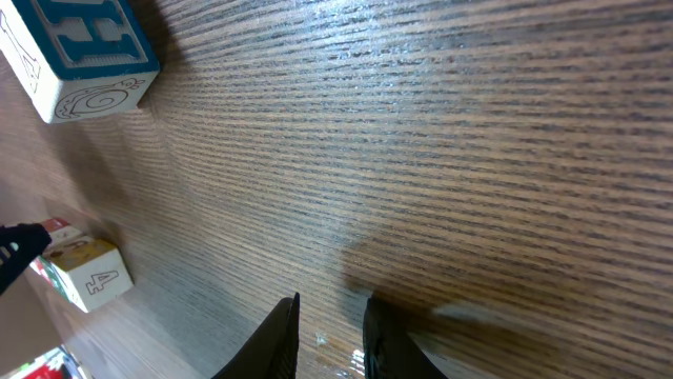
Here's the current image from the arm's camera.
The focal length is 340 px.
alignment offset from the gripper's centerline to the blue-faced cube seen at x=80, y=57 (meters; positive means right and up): (-0.07, 0.07)
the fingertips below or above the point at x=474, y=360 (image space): above
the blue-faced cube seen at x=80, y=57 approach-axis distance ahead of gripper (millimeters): 29
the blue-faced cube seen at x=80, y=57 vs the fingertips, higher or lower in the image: higher
